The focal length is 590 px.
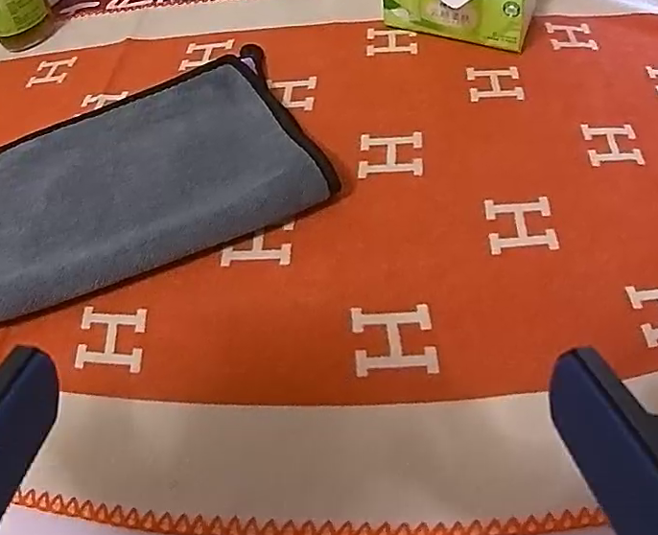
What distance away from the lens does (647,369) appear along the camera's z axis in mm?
306

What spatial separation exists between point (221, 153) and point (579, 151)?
0.881 ft

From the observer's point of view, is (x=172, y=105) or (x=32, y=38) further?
(x=32, y=38)

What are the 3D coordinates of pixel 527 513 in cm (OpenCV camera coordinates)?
(10.1, 12.9, 27.2)

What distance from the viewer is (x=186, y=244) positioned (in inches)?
14.69

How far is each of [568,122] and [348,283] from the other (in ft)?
0.730

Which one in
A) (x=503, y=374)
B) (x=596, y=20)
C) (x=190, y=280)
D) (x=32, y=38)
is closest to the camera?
(x=503, y=374)

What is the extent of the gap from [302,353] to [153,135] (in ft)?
0.724

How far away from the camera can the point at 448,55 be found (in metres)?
0.486

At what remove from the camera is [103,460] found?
305 millimetres

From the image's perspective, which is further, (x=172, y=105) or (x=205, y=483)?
(x=172, y=105)

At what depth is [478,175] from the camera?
0.403 metres

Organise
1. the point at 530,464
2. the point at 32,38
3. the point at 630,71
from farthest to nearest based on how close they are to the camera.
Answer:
the point at 32,38
the point at 630,71
the point at 530,464

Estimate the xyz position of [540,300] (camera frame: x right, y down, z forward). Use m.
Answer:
(0.128, 0.023, 0.341)

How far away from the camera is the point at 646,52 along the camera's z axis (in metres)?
0.467

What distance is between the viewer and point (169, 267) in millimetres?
380

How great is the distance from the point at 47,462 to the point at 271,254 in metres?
0.194

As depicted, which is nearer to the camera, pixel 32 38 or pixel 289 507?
pixel 289 507

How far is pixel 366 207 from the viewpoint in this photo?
39.5cm

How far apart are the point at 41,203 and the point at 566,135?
405 millimetres

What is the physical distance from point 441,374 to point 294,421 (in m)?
0.085

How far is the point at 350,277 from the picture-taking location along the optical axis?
1.197ft

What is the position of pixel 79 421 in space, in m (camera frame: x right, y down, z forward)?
(-0.146, 0.096, 0.319)
